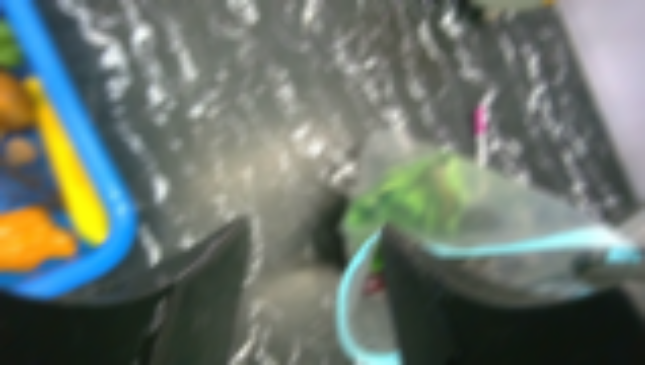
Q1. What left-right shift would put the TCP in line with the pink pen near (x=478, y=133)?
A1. 0.247m right

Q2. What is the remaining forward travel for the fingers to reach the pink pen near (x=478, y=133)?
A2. Roughly 0.304m

